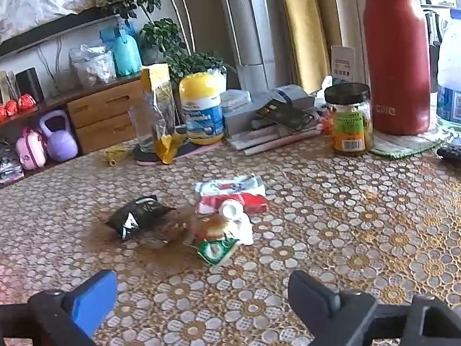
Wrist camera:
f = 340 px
Which is it in the photo: is the yellow-capped bottle up or down from the tall red flask? down
From this view, does the yellow-capped bottle appear narrower than 10 centimetres? yes
Going by the picture alone, is the tall red flask up or down from the small jar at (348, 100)? One word. up
Which way, left or right, should the small jar be dragged across the image to reach the yellow-capped bottle? left
Given that the tall red flask won't move, must the yellow-capped bottle go left or right to reach it? right
